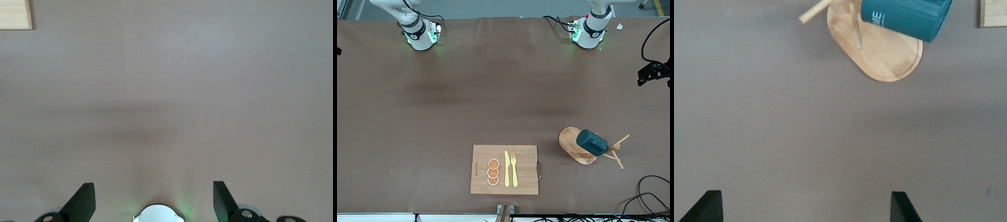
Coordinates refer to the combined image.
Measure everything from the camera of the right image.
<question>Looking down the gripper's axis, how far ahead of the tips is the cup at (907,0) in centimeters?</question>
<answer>About 18.3 cm, forward only.</answer>
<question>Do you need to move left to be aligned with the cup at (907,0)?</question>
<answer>No.</answer>
